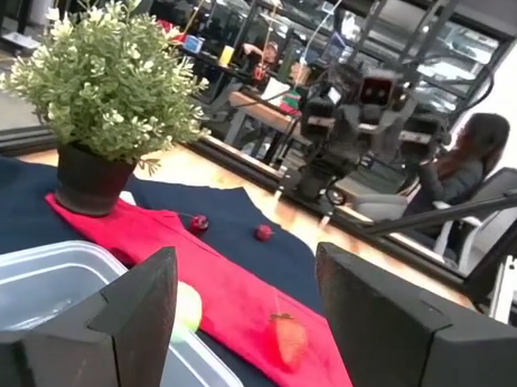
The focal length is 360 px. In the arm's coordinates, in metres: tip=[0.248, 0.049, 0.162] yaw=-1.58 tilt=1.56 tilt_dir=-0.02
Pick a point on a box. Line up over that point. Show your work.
Box: pixel (18, 285)
Spot straight below the gripper: below the image
Gap right in the image ≈ -0.095 m
Gap up in the image ≈ 0.116 m
Image right, in the arm's axes = (cos(yaw), sin(yaw)) = (cos(-1.58), sin(-1.58)) = (-0.009, -1.000)
Image up, in the arm's axes = (-sin(yaw), cos(yaw)) = (1.000, -0.009)
Move = gap right * image right + gap up * image up = -0.095 * (-0.009, -1.000) + 0.116 * (1.000, -0.009) = (0.117, 0.094) m
Goal = tip + move = (0.248, 0.049) + (0.117, 0.094) = (0.365, 0.143) m
Length of the move = sqrt(0.117^2 + 0.094^2) = 0.150 m
Lined up before the move (within 0.02 m)? 0.150 >= 0.02, so no
